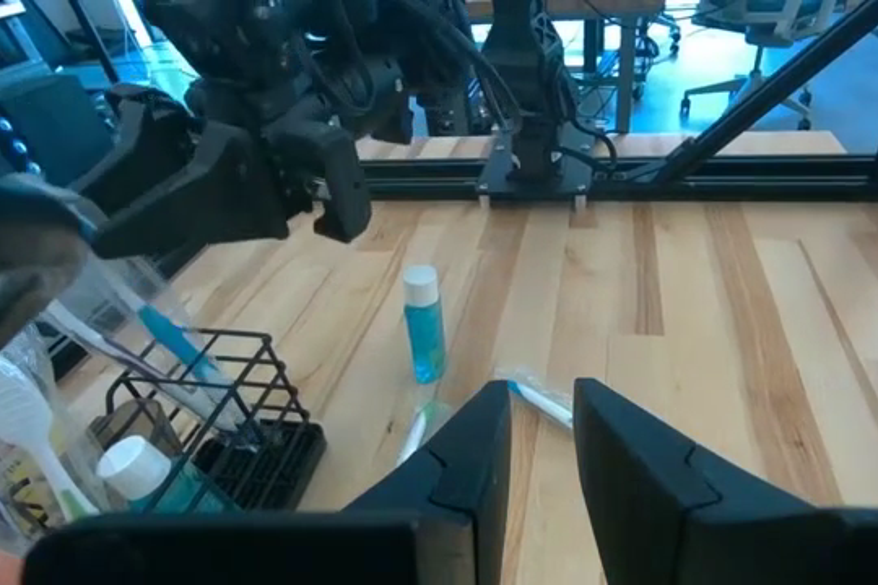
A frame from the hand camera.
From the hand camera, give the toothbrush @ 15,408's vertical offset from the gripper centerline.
0.032 m down

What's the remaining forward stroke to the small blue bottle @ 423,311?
0.234 m

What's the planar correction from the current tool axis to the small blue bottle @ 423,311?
0.061 m to the left, 0.074 m down

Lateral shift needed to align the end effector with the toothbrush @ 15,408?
0.160 m to the left

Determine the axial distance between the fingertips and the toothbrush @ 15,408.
0.043 m

